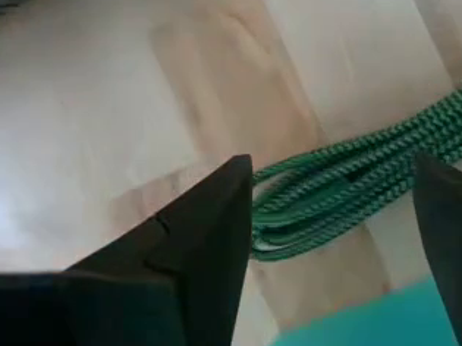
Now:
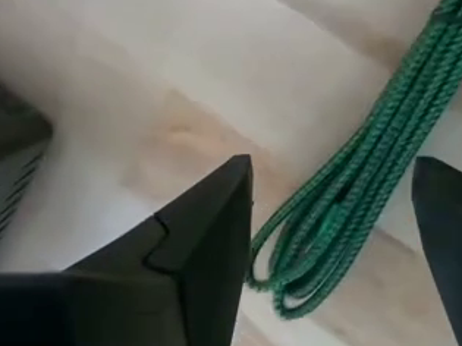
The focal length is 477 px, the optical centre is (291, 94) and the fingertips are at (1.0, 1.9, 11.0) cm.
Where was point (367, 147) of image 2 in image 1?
[394, 147]
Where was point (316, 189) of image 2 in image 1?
[326, 159]
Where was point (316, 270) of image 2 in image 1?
[302, 226]
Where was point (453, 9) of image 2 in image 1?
out of view
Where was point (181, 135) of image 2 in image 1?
[233, 24]
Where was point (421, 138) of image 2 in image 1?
[454, 159]
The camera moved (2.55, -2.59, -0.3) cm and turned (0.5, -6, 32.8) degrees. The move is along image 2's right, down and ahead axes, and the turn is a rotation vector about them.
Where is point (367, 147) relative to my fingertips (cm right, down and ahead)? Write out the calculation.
In image 1: (394, 147)
Lens distortion: small
Without the rotation = (394, 147) rotated by (-0.5, 6, -32.8) degrees = (459, 72)
Shift in x = 459 − 367 = 92 px
Pixels from centre = 459 − 291 = 168 px
Depth = (focal length × move right − pixels from centre × move ahead) ÷ shift = (477 × 2.55 − 168 × (-0.3)) ÷ 92 = (1216.35 − (-50.4)) ÷ 92 = 1266.75 ÷ 92 = 13.8 cm
Right of the camera = (x − centre x) × depth ÷ focal length = (367 − 291) × 13.8 ÷ 477 = 2.2 cm
Down from the camera = (y − centre y) × depth ÷ focal length = (147 − 94) × 13.8 ÷ 477 = 1.5 cm
From the fingertips = (right, down, depth) − fingertips = (2.2, 1.5, 13.8) − (1.0, 1.9, 11.0) = (1.2, -0.4, 2.8) cm
Between the fingers? no
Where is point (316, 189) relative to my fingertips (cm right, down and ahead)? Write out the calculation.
In image 1: (326, 159)
Lens distortion: small
Without the rotation = (326, 159) rotated by (-0.5, 6, -32.8) degrees = (406, 120)
Shift in x = 406 − 316 = 90 px
Pixels from centre = 406 − 291 = 115 px
Depth = (focal length × move right − pixels from centre × move ahead) ÷ shift = (477 × 2.55 − 115 × (-0.3)) ÷ 90 = (1216.35 − (-34.5)) ÷ 90 = 1250.85 ÷ 90 = 13.9 cm
Right of the camera = (x − centre x) × depth ÷ focal length = (316 − 291) × 13.9 ÷ 477 = 0.7 cm
Down from the camera = (y − centre y) × depth ÷ focal length = (189 − 94) × 13.9 ÷ 477 = 2.8 cm
From the fingertips = (right, down, depth) − fingertips = (0.7, 2.8, 13.9) − (1.0, 1.9, 11.0) = (-0.3, 0.9, 2.9) cm
Between the fingers? no
